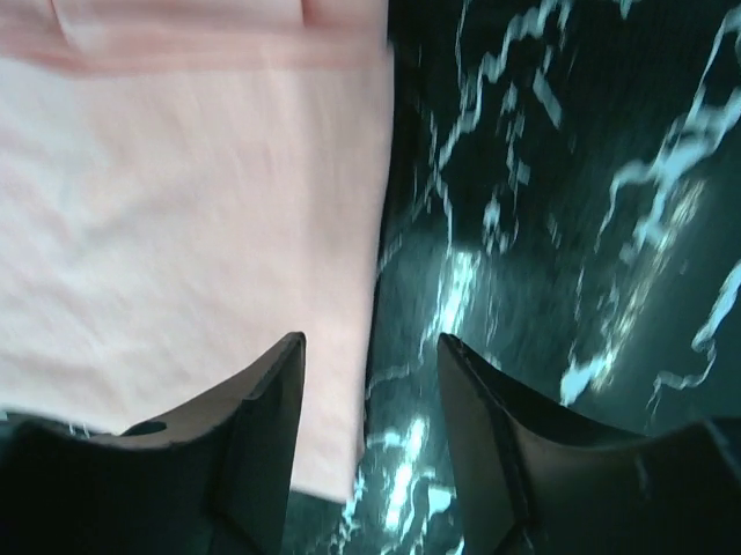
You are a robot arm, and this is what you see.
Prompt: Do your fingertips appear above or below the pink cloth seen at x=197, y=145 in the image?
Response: The fingertips appear below the pink cloth seen at x=197, y=145 in the image.

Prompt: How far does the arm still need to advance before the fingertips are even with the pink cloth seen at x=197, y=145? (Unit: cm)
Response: 7.7 cm more.

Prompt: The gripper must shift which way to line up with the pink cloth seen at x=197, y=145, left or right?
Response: Easy: left.

